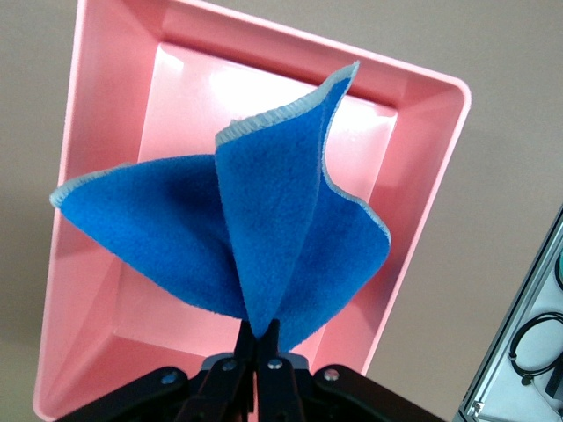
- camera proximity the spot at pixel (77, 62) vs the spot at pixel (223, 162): spot at pixel (223, 162)
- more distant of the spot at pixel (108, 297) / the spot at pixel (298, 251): spot at pixel (108, 297)
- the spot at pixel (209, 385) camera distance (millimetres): 105
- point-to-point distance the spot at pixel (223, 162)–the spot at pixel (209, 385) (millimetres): 84
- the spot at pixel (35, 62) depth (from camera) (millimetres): 293
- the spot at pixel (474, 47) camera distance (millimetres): 293
